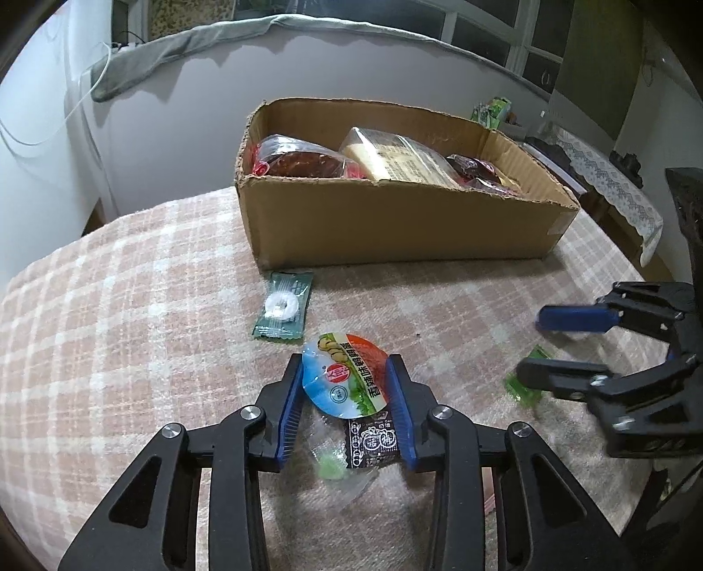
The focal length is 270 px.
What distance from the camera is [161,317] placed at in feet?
0.432

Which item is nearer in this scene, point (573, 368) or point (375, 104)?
point (573, 368)

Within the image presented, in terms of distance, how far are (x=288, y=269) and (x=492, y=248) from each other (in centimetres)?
14.2

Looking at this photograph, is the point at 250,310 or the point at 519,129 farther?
the point at 519,129

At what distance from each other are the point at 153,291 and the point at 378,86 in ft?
2.232

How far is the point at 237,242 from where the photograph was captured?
0.174 m

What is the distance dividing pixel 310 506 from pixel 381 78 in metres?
0.765

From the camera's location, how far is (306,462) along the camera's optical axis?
99 millimetres

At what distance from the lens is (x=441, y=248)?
16.8cm

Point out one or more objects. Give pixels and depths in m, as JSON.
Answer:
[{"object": "green sweet", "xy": [331, 465], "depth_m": 0.099}, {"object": "black packet", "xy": [373, 441], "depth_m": 0.099}, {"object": "dark green mint packet", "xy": [283, 305], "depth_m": 0.142}, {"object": "cardboard box", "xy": [395, 228], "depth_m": 0.144}, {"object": "round foil-lidded snack cup", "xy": [347, 377], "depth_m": 0.106}]

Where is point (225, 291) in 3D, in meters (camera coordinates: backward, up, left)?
(-0.149, 0.001, 0.071)

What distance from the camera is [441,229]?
0.150 meters

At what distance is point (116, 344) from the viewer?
0.381 ft

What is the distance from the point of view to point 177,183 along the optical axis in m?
0.524

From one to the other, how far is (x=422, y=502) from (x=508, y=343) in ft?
0.352

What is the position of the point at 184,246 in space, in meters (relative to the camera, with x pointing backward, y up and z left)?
(-0.167, 0.033, 0.115)

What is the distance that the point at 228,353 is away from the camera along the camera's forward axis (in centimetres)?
12.6

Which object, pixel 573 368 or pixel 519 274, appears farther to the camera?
pixel 519 274
